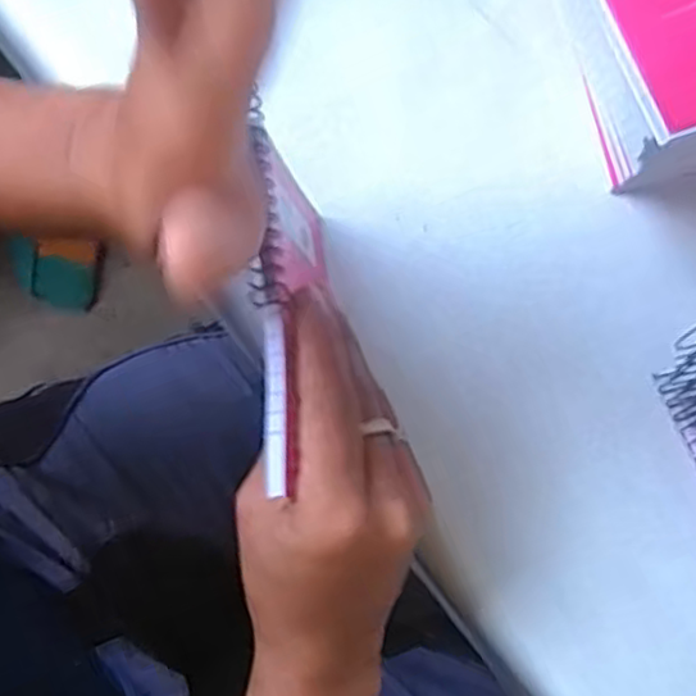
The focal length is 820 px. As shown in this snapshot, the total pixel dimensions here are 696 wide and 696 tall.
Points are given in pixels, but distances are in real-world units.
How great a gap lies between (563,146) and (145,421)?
271 millimetres

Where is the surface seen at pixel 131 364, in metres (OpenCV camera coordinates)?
(-0.135, 0.011, 0.509)

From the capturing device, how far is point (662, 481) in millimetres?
334

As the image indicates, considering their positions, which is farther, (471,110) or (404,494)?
(471,110)

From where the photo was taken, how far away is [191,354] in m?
0.517

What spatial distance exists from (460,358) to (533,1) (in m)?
0.179

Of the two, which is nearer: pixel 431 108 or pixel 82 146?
pixel 82 146

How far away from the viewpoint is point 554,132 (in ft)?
1.260

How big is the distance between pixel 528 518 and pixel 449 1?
24.1 centimetres

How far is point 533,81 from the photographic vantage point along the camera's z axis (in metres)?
0.392

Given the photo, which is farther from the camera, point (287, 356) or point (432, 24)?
point (432, 24)

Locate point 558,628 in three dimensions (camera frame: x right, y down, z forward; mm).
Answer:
(81, 109, 315)

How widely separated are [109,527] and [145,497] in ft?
0.083

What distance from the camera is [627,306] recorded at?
1.171 feet

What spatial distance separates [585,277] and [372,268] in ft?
0.304

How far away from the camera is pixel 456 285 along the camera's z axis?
0.358 m

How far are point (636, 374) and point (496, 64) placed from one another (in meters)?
0.159

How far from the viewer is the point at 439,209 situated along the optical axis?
0.369 metres

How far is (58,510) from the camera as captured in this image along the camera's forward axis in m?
0.427

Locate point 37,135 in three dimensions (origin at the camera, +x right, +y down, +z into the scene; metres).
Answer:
(-0.099, -0.067, 0.265)

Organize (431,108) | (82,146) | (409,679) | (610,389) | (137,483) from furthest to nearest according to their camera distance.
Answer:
(409,679)
(137,483)
(431,108)
(610,389)
(82,146)

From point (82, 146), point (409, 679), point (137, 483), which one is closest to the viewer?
point (82, 146)

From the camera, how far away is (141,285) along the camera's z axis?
1.182m
